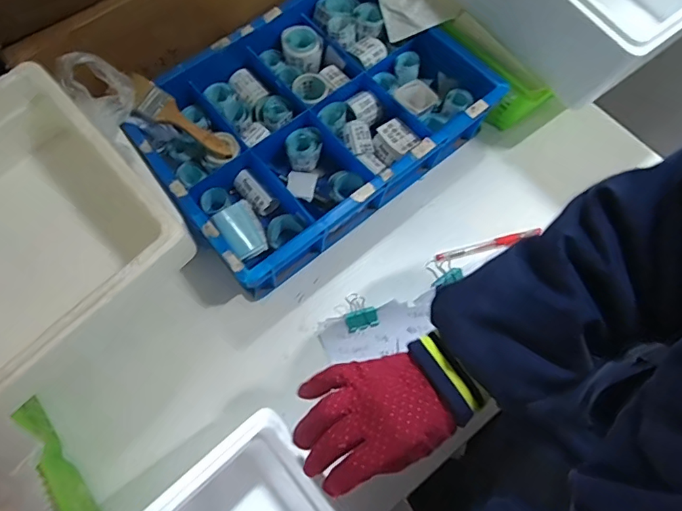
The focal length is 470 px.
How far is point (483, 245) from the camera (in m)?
0.638
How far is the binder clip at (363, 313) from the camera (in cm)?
60.4
